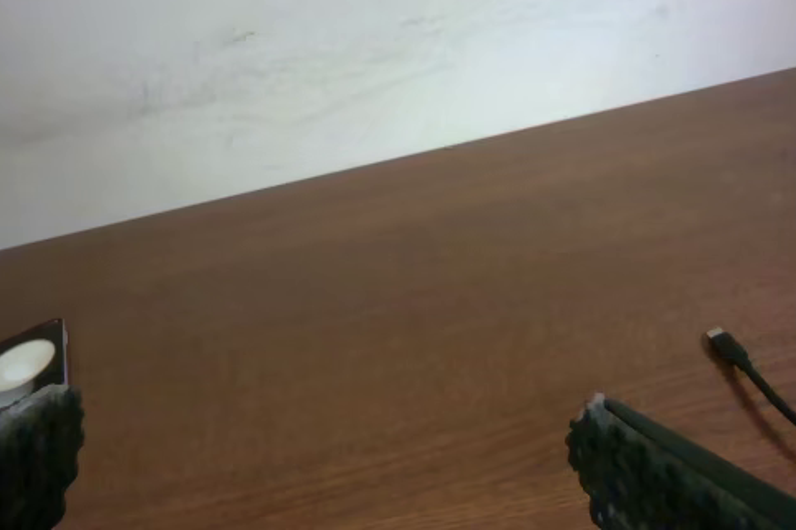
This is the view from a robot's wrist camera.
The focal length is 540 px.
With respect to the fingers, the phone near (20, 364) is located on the left.
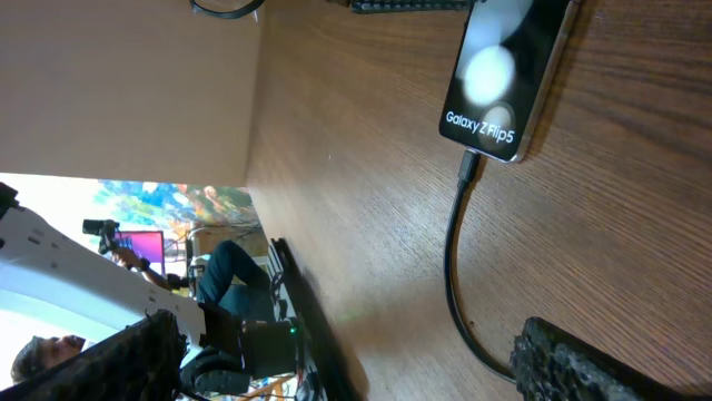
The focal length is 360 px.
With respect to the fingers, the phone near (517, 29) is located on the right.
